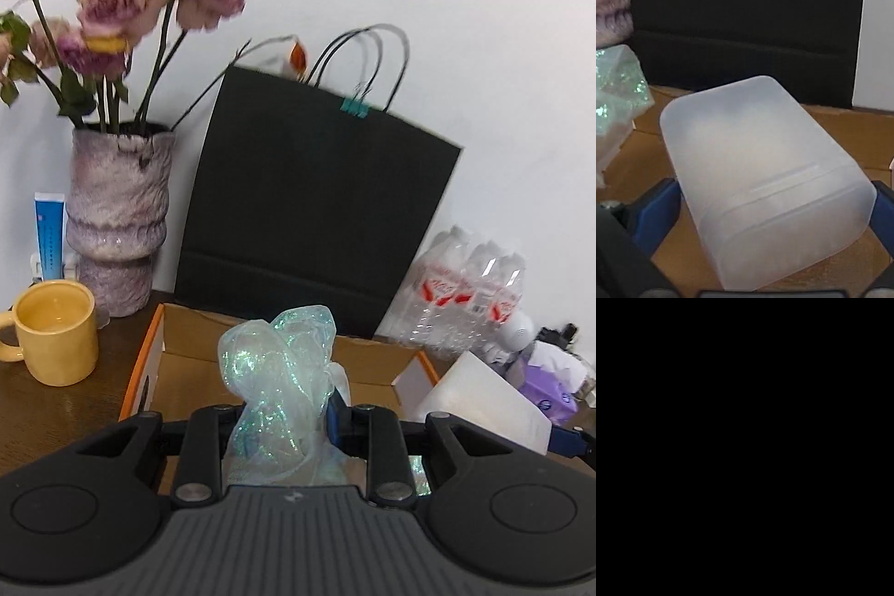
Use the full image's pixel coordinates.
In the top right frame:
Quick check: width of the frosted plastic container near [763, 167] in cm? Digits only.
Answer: 5.5
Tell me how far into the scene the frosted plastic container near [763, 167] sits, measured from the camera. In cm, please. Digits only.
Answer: 12.4
